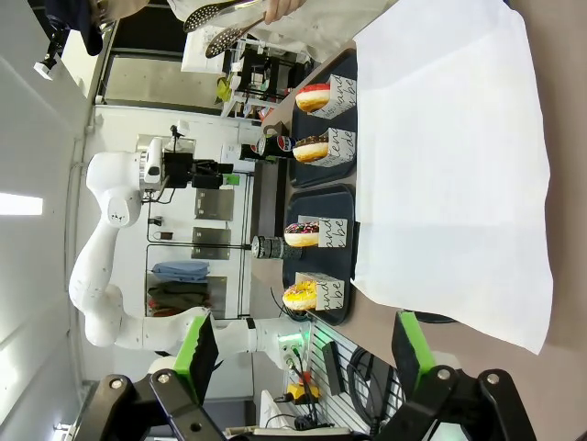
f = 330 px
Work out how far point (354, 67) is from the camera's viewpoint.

0.586 m

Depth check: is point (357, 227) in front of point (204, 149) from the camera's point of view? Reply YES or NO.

YES

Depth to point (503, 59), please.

0.262 m

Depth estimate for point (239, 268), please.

4.865 m

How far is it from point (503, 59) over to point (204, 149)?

4.685 m

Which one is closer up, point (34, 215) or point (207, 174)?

point (207, 174)

